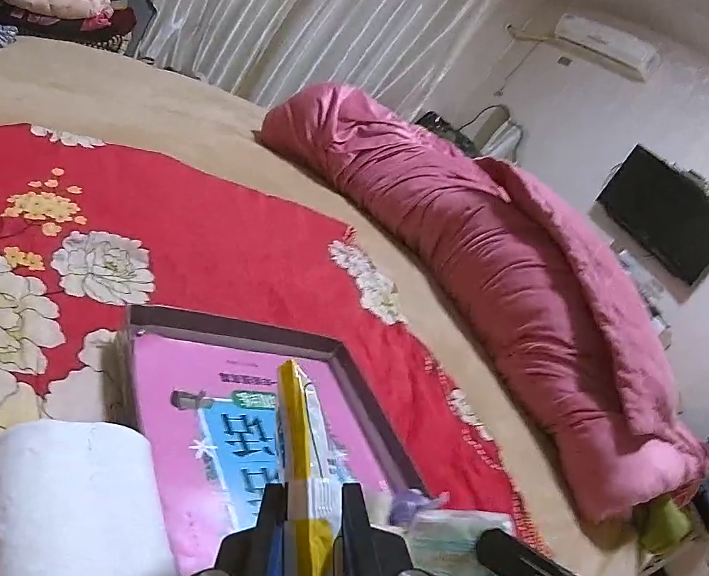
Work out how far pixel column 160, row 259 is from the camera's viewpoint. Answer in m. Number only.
0.437

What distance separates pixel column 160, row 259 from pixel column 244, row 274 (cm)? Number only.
10.9

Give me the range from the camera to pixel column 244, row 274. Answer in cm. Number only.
51.2

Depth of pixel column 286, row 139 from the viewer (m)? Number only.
1.108

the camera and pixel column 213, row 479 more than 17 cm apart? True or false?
True.

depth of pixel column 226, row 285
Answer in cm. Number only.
47.4

